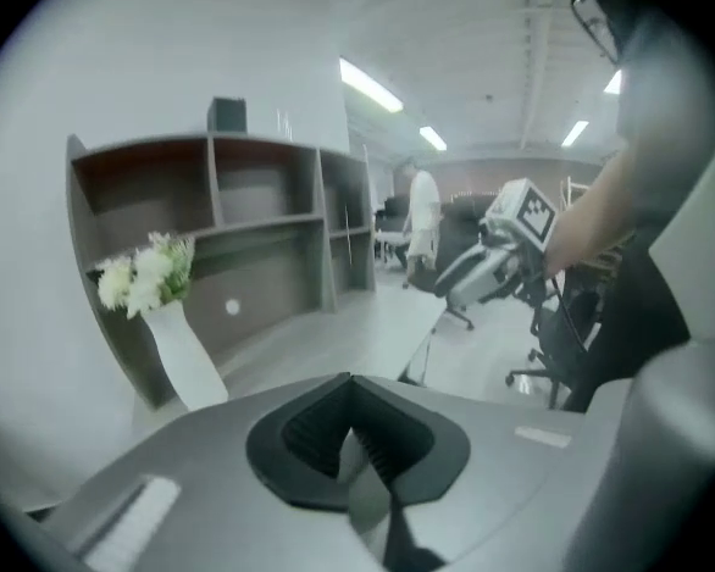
| the surface at <194, 372> depth estimate | 25.8 cm |
| est. distance the surface at <480, 281> to the surface at <443, 265> | 194.3 cm |
| measured distance the surface at <428, 283> to the surface at <199, 349> | 180.4 cm |
| the surface at <201, 364> or the surface at <443, 265> farther away | The surface at <443, 265> |
